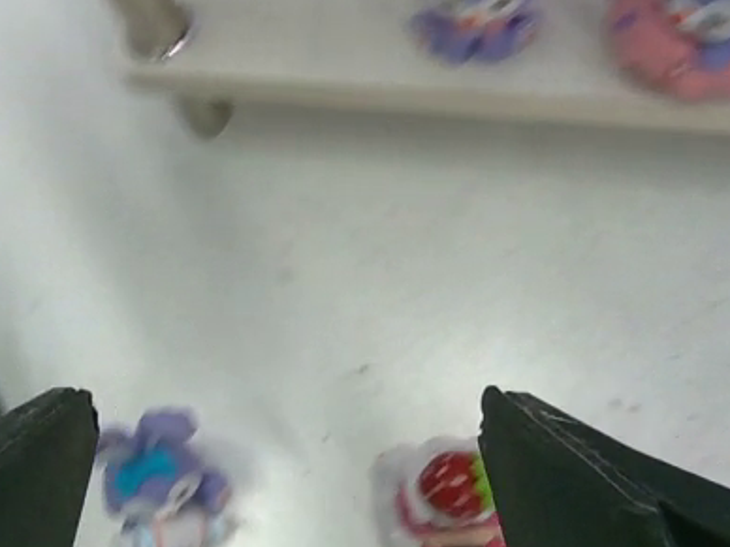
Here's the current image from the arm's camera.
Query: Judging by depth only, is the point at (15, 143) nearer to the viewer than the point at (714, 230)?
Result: No.
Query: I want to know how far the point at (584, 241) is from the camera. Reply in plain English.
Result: The depth of the point at (584, 241) is 31.3 cm.
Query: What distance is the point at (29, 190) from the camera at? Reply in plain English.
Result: The distance between the lens and the point at (29, 190) is 34.9 cm.
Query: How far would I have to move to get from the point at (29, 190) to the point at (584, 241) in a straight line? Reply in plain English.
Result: Taking depth into account, the point at (29, 190) and the point at (584, 241) are 25.7 cm apart.
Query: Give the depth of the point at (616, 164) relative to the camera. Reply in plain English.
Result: The range from the camera to the point at (616, 164) is 32.3 cm.
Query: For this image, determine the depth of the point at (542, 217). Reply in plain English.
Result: The camera's distance to the point at (542, 217) comes out to 31.9 cm.
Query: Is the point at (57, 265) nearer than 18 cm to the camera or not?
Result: No.
